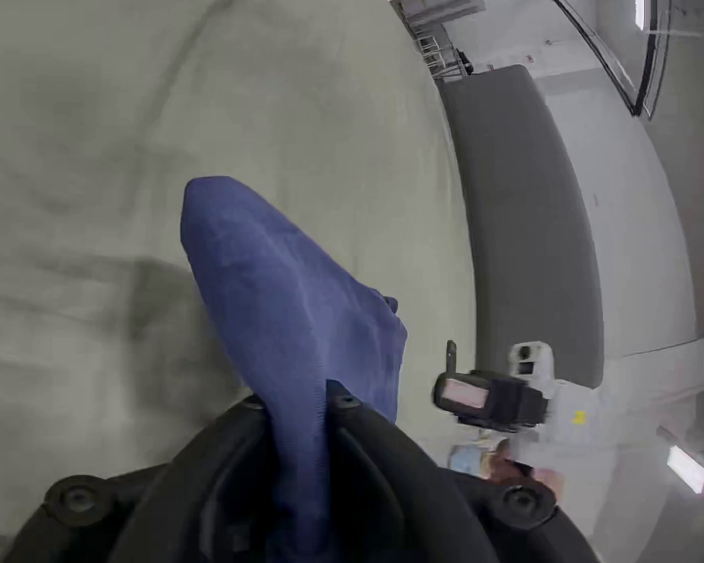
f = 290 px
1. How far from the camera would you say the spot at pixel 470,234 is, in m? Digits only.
1.095
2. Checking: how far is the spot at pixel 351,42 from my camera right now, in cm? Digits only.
37.3
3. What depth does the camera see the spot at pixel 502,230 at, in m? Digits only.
1.033
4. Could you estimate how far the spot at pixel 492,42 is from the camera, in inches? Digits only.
211.9
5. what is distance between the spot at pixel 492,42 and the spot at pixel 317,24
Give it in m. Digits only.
8.620
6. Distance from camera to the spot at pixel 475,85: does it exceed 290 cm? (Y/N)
N
